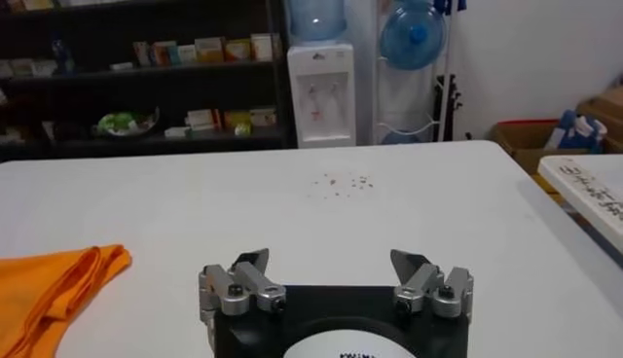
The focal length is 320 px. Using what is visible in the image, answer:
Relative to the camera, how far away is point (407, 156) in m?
0.639

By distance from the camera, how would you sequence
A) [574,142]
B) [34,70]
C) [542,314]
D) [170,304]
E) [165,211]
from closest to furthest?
[542,314] → [170,304] → [165,211] → [574,142] → [34,70]

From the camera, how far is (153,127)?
1940 millimetres

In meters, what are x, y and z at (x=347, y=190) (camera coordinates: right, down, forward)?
(0.055, 0.017, 0.552)

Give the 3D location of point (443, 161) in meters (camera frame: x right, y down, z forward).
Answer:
(0.244, -0.035, 0.605)

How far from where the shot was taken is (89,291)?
0.392 m

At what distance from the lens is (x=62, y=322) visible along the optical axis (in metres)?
0.358

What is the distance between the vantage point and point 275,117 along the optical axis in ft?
6.025

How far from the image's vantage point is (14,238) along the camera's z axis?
518 millimetres

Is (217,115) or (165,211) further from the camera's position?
(217,115)

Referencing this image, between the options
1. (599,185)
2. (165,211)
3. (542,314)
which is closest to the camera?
(542,314)

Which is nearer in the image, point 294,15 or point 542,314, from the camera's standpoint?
point 542,314

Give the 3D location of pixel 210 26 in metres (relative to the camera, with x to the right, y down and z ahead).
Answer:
(-0.566, -0.834, 1.720)

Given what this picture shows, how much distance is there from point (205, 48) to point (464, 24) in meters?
1.368

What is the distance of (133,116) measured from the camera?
1860 millimetres

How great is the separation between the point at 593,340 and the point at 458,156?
380mm

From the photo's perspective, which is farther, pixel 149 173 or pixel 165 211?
pixel 149 173

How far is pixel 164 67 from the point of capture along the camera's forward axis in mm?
1653

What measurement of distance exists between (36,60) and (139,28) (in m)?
0.646

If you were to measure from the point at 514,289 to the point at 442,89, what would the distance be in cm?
137.7

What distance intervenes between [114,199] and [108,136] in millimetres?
1548

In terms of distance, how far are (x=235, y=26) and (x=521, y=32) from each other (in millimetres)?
1513

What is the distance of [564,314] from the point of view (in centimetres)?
31.6
